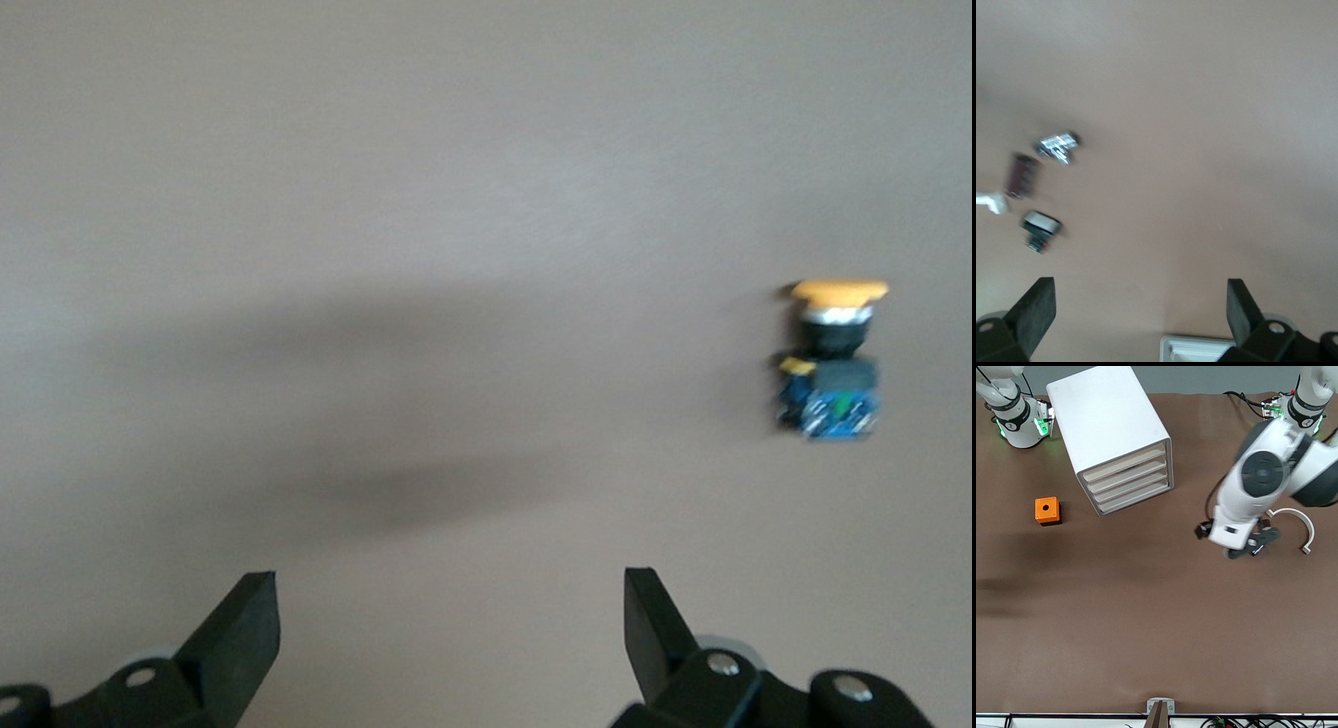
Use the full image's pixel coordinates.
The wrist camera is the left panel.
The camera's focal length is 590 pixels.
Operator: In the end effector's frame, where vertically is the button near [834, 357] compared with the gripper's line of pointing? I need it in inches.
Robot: up 1.9 inches
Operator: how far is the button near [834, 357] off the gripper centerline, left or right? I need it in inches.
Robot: right 7.3 inches
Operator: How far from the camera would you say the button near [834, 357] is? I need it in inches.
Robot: around 11.6 inches
